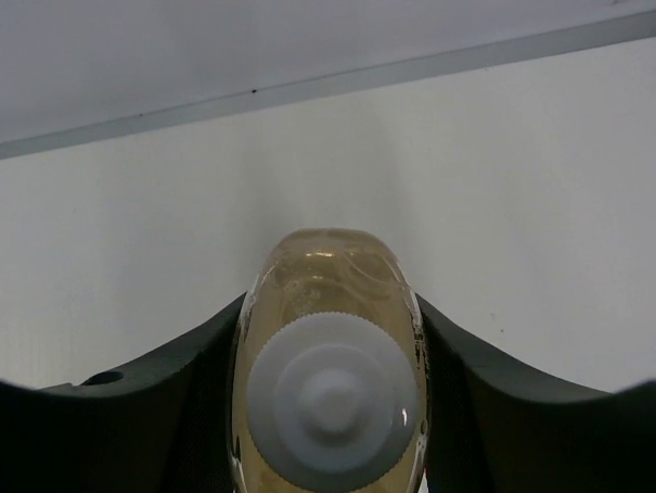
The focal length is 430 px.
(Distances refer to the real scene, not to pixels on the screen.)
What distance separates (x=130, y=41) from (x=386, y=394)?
0.251m

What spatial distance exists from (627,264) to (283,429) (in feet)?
0.903

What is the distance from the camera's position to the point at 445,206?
270mm

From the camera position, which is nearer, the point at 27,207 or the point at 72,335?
the point at 72,335

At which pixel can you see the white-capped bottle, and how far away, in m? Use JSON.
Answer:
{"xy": [330, 345], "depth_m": 0.073}

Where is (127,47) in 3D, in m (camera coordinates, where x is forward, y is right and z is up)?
(0.244, -0.115, 0.114)

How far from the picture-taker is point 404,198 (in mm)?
271

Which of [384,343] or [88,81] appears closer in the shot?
[384,343]

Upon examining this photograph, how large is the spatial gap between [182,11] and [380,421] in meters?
0.240

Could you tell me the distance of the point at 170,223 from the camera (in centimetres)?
26.4

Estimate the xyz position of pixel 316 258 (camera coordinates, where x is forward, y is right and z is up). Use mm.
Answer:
(102, -3, -3)

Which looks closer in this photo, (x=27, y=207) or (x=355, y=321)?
(x=355, y=321)

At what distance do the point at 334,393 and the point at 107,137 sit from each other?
27.7cm

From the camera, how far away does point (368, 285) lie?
0.330 ft

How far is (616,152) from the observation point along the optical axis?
0.284m

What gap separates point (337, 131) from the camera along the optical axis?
0.283 m

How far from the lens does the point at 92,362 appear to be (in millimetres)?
241

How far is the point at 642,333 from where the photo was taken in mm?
250
